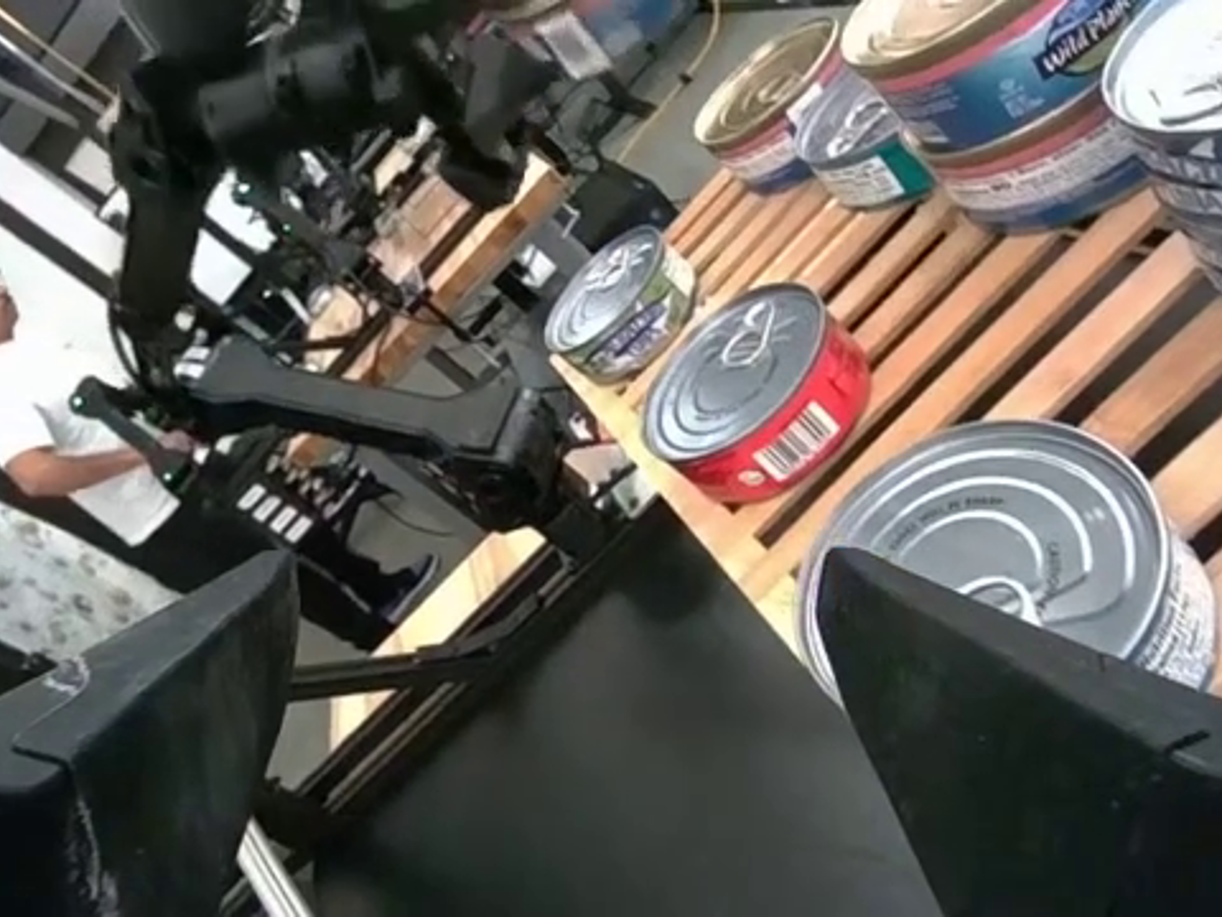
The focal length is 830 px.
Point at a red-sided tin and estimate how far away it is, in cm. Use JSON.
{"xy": [759, 388], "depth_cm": 30.1}
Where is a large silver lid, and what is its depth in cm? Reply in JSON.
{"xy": [1011, 574], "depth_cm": 18.8}
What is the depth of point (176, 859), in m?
0.073
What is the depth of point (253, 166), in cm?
44.1
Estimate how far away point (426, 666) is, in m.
0.671
